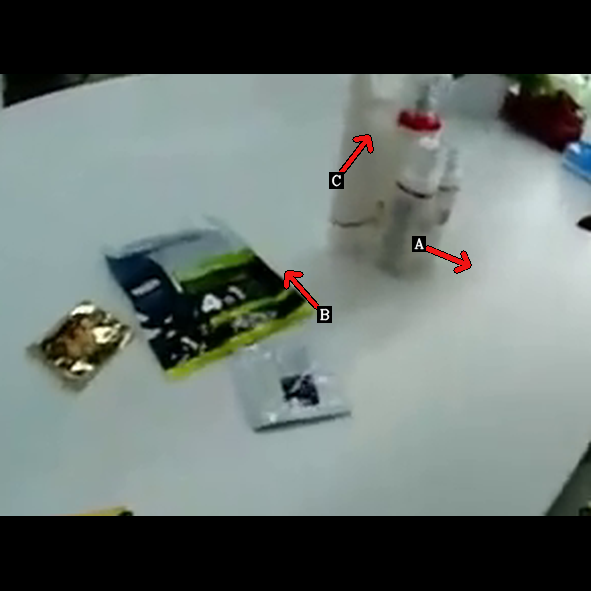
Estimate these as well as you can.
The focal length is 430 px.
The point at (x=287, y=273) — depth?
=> 353 millimeters
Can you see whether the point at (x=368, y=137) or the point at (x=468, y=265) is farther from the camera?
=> the point at (x=468, y=265)
